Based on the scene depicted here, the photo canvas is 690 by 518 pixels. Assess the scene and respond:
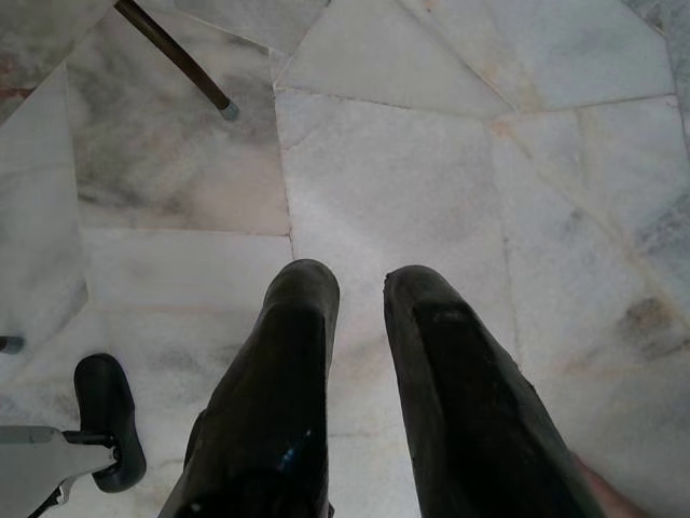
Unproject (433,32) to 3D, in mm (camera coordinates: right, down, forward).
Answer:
(141, -346, 669)

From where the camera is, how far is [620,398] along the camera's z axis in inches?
26.14

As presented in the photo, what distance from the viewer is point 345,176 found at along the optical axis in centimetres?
66.3

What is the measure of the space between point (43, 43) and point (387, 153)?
1.430ft

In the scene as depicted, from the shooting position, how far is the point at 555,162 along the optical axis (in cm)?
66.9

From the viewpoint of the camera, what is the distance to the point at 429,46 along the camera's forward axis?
66.9cm

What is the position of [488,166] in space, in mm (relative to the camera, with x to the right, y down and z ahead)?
(224, -138, 666)

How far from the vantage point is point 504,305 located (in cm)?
66.3

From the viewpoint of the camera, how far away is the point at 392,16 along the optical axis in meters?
0.668

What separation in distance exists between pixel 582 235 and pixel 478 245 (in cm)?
16.5

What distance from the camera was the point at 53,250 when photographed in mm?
650

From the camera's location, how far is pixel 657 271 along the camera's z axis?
0.668 m

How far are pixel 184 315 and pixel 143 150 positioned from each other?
258 millimetres

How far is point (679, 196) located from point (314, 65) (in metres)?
0.603

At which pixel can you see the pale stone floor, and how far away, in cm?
(431, 141), 66.6 cm
